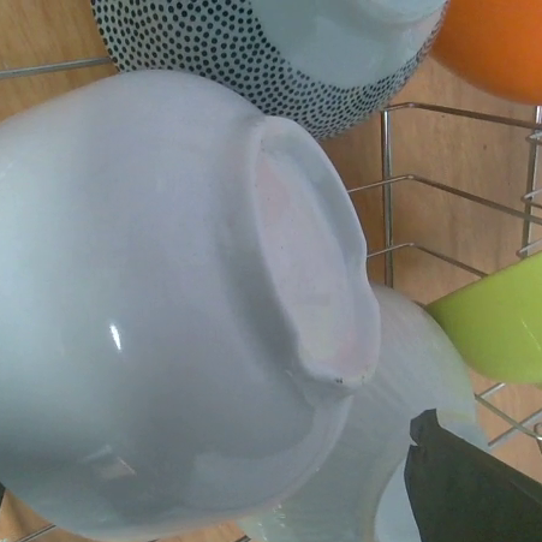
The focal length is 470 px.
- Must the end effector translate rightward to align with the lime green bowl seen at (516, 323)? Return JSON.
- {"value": true}
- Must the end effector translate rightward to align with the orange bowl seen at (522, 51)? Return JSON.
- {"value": true}
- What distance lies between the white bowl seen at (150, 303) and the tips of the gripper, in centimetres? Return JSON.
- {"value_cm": 4.2}
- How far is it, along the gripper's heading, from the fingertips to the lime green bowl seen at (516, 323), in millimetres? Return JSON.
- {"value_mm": 89}
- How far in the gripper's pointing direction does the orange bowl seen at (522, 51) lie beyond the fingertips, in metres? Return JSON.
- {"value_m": 0.095}
